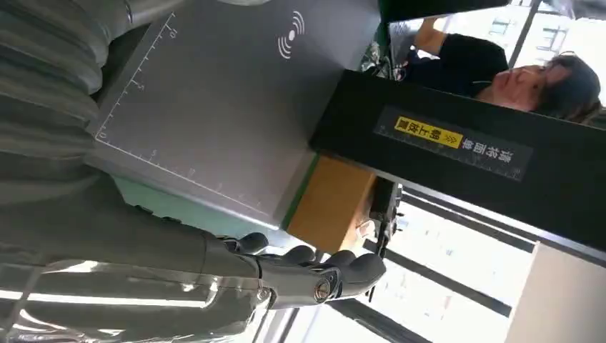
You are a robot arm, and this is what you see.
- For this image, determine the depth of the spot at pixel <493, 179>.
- 0.404 meters.
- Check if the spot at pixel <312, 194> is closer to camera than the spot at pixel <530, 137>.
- No.
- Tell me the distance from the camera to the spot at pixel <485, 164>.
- 0.412 meters.
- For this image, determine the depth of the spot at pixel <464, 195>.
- 0.412 meters.
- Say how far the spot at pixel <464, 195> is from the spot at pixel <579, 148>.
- 0.145 meters.
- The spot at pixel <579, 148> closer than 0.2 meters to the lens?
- No.
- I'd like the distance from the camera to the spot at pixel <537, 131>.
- 0.402 meters.
